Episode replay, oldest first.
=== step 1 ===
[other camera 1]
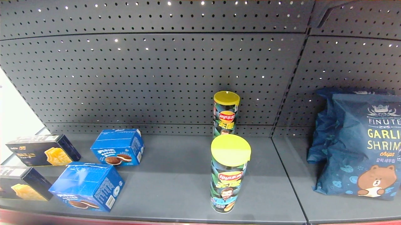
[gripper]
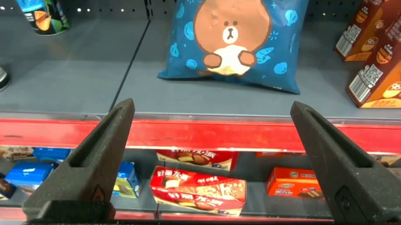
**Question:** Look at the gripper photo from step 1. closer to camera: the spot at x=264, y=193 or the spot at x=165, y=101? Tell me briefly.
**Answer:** The spot at x=165, y=101 is nearer the lens.

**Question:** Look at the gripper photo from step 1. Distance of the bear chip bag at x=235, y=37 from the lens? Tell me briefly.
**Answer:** The camera is 0.246 m from the bear chip bag at x=235, y=37.

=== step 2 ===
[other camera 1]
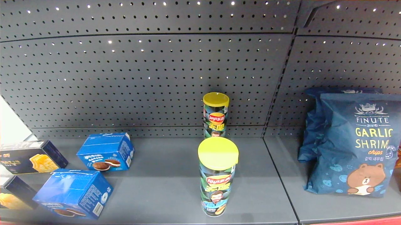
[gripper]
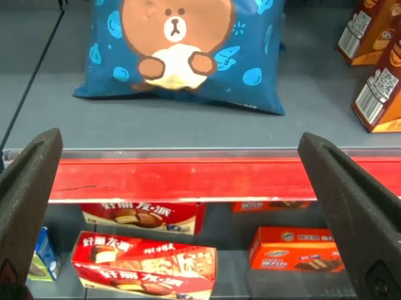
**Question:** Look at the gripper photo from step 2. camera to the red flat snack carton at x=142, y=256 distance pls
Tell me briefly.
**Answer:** It's roughly 0.537 m from the lens.

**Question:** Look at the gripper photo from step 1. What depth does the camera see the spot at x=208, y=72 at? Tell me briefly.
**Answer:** That's 0.283 m.

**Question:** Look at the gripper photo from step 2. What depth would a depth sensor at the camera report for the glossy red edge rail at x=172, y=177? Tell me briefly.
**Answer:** I'd say 0.286 m.

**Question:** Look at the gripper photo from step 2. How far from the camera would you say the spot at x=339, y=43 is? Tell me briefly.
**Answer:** The spot at x=339, y=43 sits about 0.426 m away.

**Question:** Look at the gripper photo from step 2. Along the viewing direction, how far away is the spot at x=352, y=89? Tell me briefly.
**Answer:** Depth: 0.376 m.

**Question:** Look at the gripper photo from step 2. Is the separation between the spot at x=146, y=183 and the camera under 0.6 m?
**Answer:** yes

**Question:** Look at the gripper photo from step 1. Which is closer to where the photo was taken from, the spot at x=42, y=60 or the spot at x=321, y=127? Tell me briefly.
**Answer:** It looks like the spot at x=321, y=127 is nearer.

